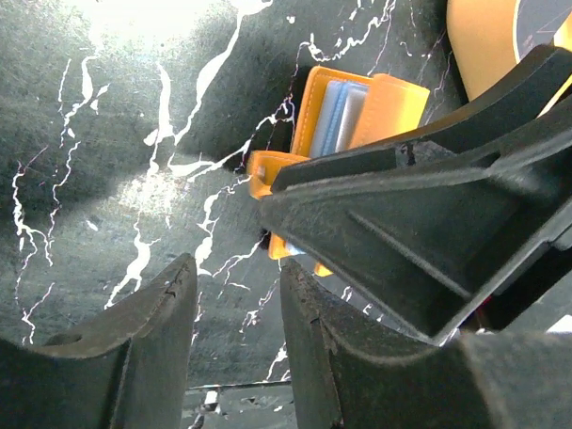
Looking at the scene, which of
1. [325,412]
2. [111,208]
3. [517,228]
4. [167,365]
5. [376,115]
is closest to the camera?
[325,412]

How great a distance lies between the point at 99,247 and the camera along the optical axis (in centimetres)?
17.1

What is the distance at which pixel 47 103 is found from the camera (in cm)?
13.7

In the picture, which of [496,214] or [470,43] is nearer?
[496,214]

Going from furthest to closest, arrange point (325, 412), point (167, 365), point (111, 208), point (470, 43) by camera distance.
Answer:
point (470, 43), point (111, 208), point (167, 365), point (325, 412)

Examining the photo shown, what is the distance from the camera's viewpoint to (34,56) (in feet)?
0.423

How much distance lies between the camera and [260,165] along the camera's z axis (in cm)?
19.4

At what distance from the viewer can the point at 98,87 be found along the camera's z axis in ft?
0.477

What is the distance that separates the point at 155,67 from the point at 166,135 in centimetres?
2.8

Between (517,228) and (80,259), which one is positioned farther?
(80,259)

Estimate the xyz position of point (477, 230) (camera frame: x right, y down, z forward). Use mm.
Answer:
(60, 5, 134)

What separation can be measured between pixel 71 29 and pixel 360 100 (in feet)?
0.416

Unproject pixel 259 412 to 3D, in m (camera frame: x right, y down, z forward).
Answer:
(-0.020, 0.147, 0.299)

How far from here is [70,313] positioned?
17.4cm

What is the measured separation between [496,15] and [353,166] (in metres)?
0.118

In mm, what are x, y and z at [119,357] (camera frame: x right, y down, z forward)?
(-24, 21, 56)

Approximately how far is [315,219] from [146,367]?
0.088 m

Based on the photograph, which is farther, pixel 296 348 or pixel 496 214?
pixel 496 214

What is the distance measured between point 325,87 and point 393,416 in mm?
172

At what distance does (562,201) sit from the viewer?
117mm

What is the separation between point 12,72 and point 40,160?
0.032 metres

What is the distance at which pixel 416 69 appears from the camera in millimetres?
249

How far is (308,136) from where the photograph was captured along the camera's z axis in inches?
8.16
